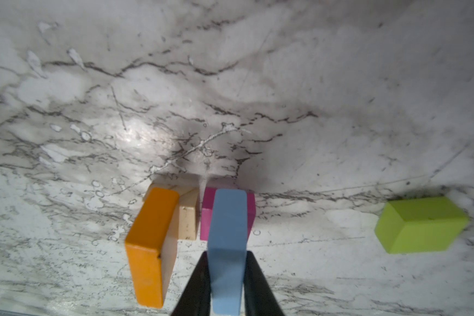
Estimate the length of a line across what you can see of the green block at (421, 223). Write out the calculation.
True span ~ 3.1 cm
Opposite edges: (420, 199), (423, 251)
Span in pixels = sqrt((423 - 420)**2 + (251 - 199)**2) = 52 px
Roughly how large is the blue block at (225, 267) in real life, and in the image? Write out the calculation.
True span ~ 6.1 cm
Opposite edges: (224, 314), (229, 189)
Span in pixels = sqrt((229 - 224)**2 + (314 - 189)**2) = 125 px
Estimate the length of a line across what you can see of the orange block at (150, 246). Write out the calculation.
True span ~ 6.1 cm
Opposite edges: (146, 305), (155, 187)
Span in pixels = sqrt((155 - 146)**2 + (305 - 187)**2) = 118 px
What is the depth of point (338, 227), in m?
0.124
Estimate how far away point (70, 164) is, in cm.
10.5
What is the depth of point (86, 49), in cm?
7.3
